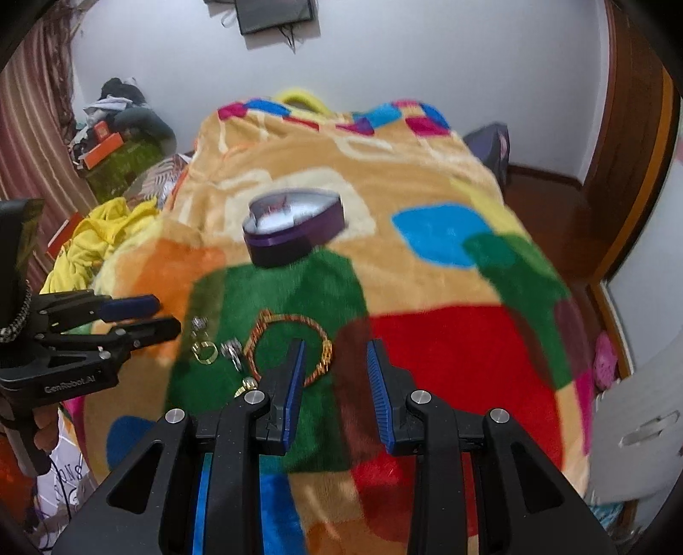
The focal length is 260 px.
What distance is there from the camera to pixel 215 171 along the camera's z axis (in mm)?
538

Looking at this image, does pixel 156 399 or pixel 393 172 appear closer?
pixel 156 399

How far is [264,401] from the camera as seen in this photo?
0.241 ft

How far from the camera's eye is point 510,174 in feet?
4.525

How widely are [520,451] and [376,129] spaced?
0.785 meters

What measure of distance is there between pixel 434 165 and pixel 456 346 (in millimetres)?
472

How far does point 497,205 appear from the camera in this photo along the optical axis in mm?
275

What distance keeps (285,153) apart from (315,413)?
366 mm

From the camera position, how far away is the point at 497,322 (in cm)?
15.8

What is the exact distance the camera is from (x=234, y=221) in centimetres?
30.2

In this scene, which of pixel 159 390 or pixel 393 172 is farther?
pixel 393 172

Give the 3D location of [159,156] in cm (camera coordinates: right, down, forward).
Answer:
(-122.4, -89.1, 140.8)

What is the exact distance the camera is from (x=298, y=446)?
0.425ft

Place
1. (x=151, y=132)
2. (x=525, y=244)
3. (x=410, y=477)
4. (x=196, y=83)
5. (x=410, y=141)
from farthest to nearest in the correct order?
(x=151, y=132) > (x=196, y=83) > (x=410, y=141) > (x=525, y=244) > (x=410, y=477)

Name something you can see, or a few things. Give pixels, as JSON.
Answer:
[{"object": "bracelet", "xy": [290, 349]}]

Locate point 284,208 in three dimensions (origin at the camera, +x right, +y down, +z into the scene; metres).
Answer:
(-0.052, -0.081, 0.277)

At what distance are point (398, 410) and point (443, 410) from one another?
0.048ft

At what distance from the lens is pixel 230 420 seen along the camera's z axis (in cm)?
6.3
